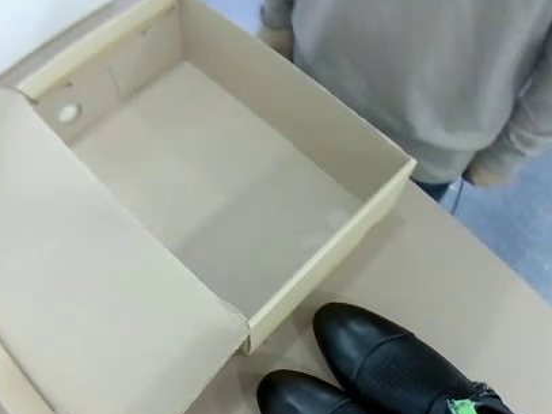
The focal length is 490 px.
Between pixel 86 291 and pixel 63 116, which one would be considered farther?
pixel 63 116

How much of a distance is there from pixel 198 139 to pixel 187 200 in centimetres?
7.9

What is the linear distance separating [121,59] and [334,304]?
35.5 centimetres

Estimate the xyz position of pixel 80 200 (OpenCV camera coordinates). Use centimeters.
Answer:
(-16.8, -0.9, 40.4)

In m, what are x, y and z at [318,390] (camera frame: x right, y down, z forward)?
(0.036, 0.160, 0.411)

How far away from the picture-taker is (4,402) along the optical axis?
383mm

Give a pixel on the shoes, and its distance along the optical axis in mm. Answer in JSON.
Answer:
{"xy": [384, 399], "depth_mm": 393}

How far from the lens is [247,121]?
0.578m

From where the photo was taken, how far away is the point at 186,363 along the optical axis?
0.363 metres

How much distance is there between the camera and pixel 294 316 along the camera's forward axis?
1.568 feet

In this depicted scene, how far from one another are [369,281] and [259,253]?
0.384 ft

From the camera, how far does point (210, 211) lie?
0.524 metres

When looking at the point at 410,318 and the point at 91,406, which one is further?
the point at 410,318

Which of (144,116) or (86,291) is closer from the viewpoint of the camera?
(86,291)

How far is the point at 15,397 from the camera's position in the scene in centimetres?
39.8

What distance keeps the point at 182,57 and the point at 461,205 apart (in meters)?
1.238

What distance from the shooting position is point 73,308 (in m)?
0.405

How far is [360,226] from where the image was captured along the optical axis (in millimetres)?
422
